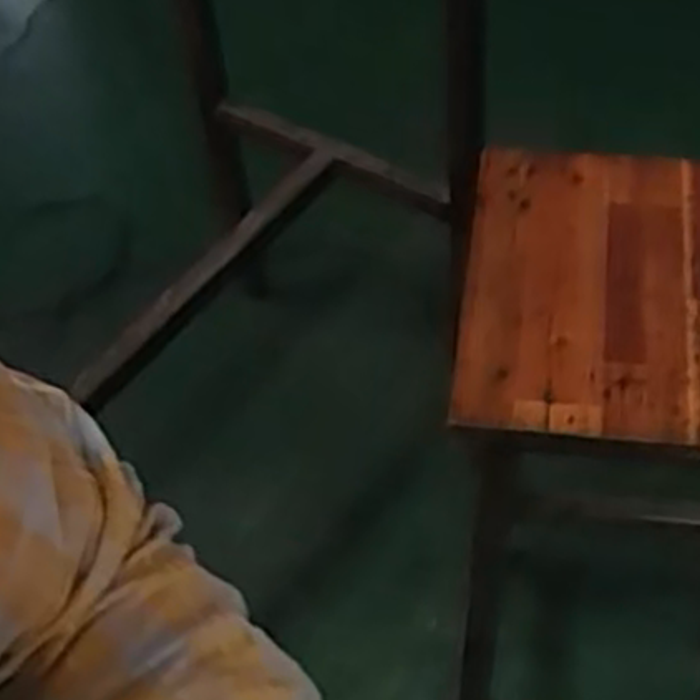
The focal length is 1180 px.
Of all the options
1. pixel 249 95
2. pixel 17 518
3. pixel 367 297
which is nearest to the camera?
pixel 17 518

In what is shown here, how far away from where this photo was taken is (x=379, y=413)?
1.65 metres

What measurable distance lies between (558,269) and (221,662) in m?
0.55

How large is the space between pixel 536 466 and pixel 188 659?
3.252 ft

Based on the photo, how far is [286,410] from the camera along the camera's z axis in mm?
1687

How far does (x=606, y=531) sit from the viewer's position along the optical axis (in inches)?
54.24

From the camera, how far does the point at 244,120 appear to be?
147.9 centimetres

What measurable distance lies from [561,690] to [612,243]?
2.132ft

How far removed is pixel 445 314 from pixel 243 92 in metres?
0.41

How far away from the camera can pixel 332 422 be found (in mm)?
1660

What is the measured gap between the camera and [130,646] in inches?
14.98

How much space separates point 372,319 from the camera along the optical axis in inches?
67.36

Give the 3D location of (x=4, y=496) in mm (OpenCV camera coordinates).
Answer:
(-96, 41, 337)

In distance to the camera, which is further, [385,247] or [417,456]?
[385,247]

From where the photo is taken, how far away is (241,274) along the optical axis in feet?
5.76

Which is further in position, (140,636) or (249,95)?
(249,95)

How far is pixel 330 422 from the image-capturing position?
5.446 ft

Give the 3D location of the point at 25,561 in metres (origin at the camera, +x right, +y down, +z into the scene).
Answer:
(-0.094, 0.062, 0.349)

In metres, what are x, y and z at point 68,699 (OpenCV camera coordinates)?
(-0.090, 0.112, 0.378)

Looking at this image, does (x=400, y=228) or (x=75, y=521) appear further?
(x=400, y=228)

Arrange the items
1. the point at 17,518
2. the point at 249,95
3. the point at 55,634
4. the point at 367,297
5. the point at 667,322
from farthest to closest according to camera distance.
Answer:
1. the point at 367,297
2. the point at 249,95
3. the point at 667,322
4. the point at 55,634
5. the point at 17,518

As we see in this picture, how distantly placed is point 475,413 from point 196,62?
2.914ft

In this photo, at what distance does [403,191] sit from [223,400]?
0.47m
